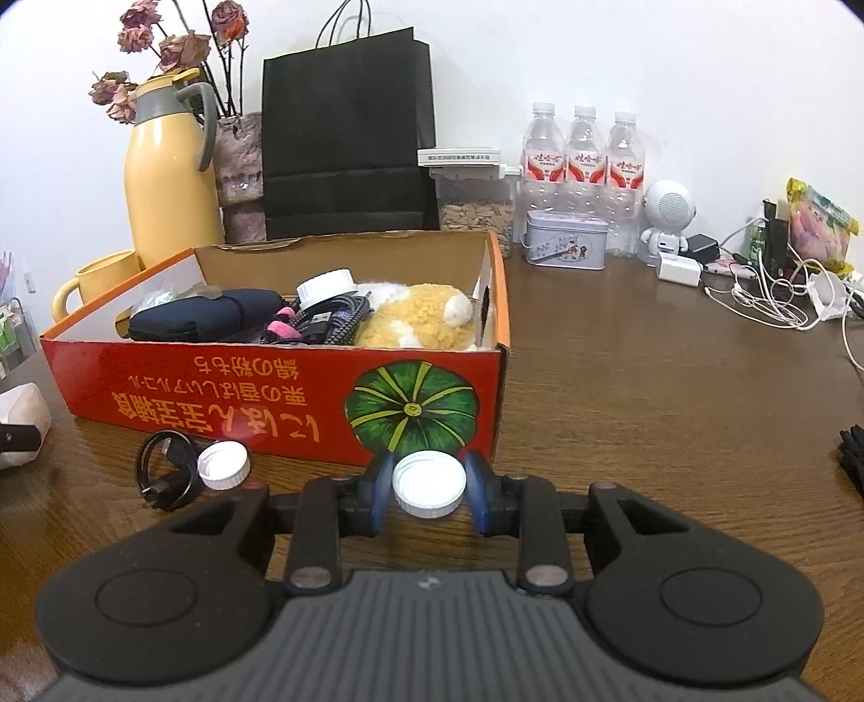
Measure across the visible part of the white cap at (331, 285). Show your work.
True span ≈ 3.7 cm
Endpoints: (298, 296), (352, 279)
Span in the image = √((352 − 298)² + (296 − 279)²) = 57 px
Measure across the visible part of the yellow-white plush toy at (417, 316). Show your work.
True span ≈ 6.1 cm
Endpoints: (372, 315), (474, 318)
Span in the image = √((474 − 372)² + (318 − 315)²) = 102 px
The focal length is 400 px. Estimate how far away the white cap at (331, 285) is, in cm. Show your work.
Depth = focal length × true span ÷ span in the image = 400 × 3.7 ÷ 57 = 26.0 cm
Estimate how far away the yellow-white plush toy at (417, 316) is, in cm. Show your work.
Depth = focal length × true span ÷ span in the image = 400 × 6.1 ÷ 102 = 23.9 cm
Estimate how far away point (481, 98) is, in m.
0.515
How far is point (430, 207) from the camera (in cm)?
52.0
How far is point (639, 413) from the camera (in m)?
0.232
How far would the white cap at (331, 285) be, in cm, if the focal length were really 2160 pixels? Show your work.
Depth = focal length × true span ÷ span in the image = 2160 × 3.7 ÷ 57 = 140.2 cm
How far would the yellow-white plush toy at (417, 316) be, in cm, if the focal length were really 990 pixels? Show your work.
Depth = focal length × true span ÷ span in the image = 990 × 6.1 ÷ 102 = 59.2 cm
